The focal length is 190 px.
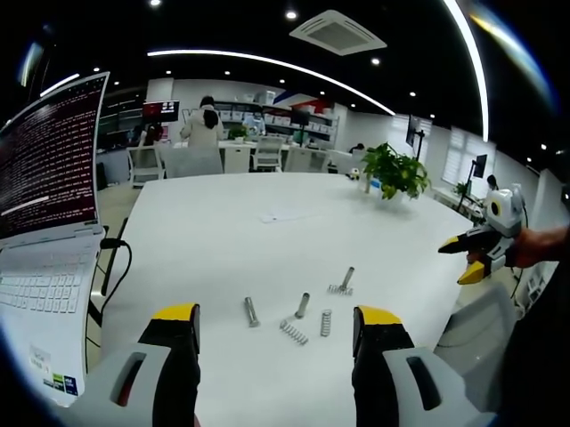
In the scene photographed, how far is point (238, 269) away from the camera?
39.1 centimetres

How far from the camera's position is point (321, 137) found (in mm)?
6359

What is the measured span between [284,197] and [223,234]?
40.0 centimetres

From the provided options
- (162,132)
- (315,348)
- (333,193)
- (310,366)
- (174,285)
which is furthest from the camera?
(162,132)

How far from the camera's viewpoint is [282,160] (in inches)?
134.24

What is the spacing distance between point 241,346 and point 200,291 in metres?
0.136

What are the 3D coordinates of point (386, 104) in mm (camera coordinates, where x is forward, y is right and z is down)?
(4619, 3506, -3900)

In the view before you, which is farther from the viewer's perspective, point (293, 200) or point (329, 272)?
point (293, 200)

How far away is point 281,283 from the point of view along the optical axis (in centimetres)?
37.1

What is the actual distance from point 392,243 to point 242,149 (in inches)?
108.44

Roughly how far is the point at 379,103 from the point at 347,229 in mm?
6222

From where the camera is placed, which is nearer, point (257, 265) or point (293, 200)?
point (257, 265)

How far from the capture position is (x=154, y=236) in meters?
0.442

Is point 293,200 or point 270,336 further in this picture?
point 293,200

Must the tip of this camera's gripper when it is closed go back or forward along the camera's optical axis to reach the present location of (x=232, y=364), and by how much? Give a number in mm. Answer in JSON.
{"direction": "forward", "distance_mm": 90}

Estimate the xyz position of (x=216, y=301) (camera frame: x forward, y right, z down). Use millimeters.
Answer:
(307, -115, 143)

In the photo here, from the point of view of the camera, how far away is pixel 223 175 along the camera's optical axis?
1039mm

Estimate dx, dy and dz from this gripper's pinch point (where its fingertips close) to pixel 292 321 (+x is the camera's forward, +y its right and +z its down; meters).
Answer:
(0.174, 0.017, 0.111)

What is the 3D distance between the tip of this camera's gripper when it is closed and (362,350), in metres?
0.059

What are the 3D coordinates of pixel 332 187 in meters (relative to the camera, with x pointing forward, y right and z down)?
(1.108, 0.319, -0.212)

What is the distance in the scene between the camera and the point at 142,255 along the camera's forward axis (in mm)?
366

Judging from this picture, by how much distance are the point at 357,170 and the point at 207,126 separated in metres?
1.923

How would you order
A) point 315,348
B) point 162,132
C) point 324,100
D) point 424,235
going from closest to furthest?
point 315,348 < point 424,235 < point 162,132 < point 324,100

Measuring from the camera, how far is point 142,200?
0.635 metres

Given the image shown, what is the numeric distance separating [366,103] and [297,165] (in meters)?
5.308

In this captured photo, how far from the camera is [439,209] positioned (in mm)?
1164

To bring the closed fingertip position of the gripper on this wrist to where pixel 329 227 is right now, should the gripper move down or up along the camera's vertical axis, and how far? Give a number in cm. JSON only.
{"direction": "up", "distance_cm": 4.1}
